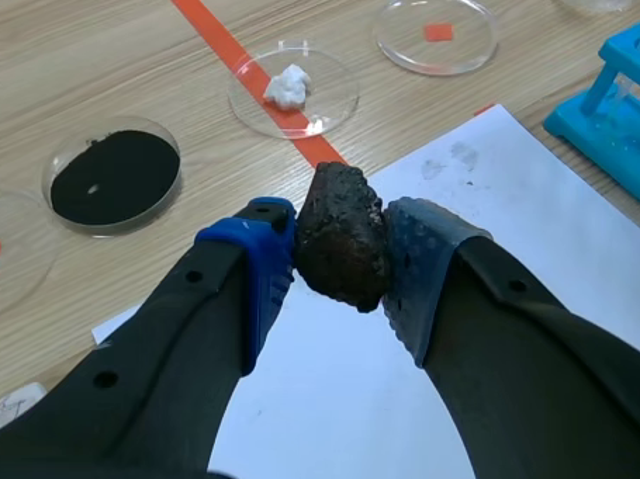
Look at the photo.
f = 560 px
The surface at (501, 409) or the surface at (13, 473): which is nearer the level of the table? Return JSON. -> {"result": "surface at (501, 409)"}
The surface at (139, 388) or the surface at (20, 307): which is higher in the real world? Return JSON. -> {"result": "surface at (139, 388)"}
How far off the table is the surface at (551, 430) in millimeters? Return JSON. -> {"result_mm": 191}
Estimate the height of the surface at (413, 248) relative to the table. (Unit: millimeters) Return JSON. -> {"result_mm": 172}
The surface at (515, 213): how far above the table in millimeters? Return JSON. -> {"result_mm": 0}
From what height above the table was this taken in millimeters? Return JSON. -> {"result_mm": 279}
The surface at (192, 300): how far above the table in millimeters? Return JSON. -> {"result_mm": 193}
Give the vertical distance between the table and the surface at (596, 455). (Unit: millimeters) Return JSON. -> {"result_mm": 199}
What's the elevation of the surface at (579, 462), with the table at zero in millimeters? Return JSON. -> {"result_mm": 195}
